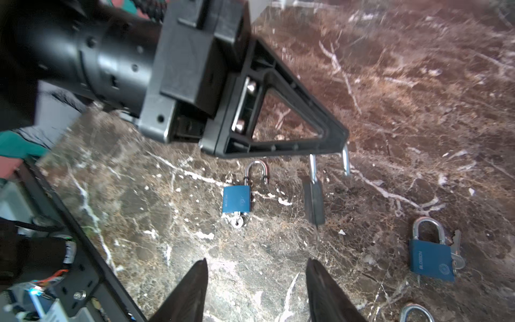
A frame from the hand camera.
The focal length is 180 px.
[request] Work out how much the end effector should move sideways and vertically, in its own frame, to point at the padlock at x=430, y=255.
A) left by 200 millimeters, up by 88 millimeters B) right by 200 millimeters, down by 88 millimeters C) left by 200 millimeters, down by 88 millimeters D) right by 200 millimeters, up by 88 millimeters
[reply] B)
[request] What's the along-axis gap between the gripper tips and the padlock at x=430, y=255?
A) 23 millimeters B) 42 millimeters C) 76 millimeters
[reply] C)
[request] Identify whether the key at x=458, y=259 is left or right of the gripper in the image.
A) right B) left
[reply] A)
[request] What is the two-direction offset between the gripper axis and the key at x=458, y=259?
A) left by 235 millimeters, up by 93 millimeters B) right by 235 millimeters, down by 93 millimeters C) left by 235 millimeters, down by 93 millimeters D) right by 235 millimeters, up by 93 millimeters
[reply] B)
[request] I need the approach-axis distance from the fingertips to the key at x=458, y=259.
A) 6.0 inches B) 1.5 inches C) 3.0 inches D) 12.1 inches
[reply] C)
